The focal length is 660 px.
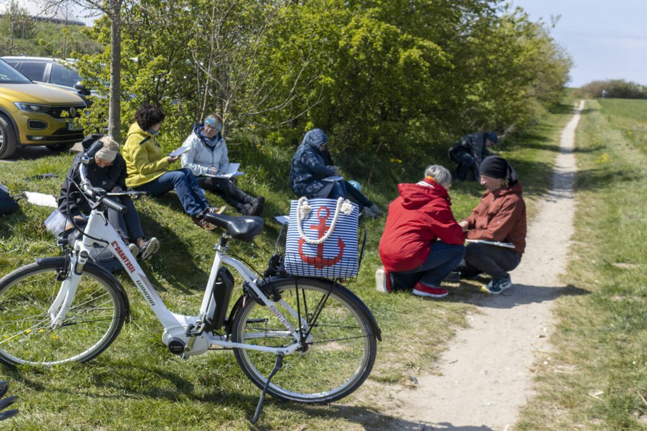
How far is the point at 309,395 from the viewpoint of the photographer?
162 inches

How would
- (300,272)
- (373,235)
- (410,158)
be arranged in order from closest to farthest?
(300,272) → (373,235) → (410,158)

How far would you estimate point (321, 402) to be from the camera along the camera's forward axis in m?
4.11

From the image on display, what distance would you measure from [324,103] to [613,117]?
39.3 meters

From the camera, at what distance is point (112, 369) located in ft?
14.1

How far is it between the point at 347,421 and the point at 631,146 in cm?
2377

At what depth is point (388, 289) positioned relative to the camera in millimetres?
6832

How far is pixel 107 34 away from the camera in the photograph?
31.7 feet

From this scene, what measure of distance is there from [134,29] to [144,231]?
12.2 ft

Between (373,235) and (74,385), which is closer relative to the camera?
(74,385)

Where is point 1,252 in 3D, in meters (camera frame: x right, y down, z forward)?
(-2.82, 0.33, 5.78)

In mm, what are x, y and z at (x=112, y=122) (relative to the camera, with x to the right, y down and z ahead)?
(-2534, -1124, 7938)

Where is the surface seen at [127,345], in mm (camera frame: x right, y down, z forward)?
(-1388, 921, 4672)

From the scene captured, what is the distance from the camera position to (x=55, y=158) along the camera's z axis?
8602 mm

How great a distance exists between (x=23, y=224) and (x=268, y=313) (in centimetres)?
325

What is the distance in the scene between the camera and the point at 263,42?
1009cm

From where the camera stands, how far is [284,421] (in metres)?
3.92

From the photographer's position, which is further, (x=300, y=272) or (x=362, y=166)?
(x=362, y=166)

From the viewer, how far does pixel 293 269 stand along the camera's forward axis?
3963mm

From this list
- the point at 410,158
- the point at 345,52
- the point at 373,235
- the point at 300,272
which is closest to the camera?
the point at 300,272

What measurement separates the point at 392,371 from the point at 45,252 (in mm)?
3305

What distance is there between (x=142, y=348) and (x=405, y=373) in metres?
1.93

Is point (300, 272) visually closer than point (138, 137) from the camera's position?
Yes
